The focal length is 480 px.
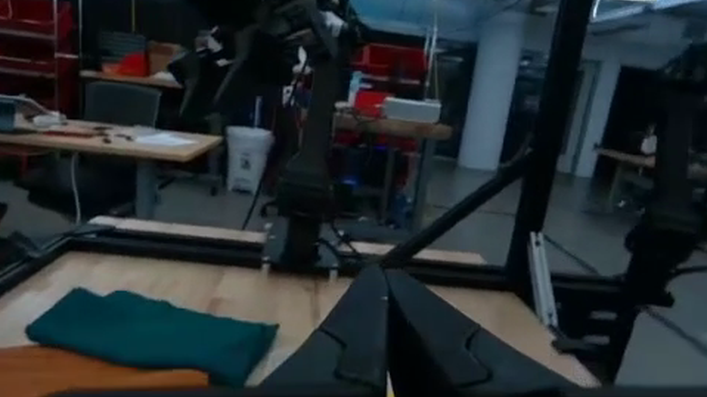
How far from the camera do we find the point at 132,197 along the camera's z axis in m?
2.622

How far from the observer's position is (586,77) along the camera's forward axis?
5173 millimetres

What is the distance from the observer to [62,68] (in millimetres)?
3804

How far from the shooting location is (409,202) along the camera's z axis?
3458 mm

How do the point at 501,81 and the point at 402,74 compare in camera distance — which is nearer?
the point at 402,74

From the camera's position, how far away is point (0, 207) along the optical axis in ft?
8.352

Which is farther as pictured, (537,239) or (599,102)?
(599,102)

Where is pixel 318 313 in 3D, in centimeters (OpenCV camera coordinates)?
(-4.8, 15.6, 64.2)

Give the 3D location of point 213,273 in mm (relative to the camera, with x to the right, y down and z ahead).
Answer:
(-217, 117, 731)

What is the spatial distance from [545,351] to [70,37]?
4654 millimetres

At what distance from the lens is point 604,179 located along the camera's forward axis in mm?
5151

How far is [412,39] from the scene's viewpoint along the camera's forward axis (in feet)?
16.289

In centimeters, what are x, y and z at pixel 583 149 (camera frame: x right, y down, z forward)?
(248.4, -52.3, 522.2)

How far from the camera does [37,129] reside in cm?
220.1

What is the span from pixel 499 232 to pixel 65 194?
292.2 centimetres

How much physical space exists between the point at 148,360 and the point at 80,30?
15.367 ft

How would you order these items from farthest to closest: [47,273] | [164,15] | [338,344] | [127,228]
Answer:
[164,15]
[127,228]
[47,273]
[338,344]

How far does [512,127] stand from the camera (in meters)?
5.375

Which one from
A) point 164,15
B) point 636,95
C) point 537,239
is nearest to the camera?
point 537,239

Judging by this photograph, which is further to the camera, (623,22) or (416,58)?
(623,22)

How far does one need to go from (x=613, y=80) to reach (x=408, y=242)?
17.254 feet

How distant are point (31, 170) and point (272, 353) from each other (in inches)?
108.75

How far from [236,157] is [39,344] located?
414.2 cm
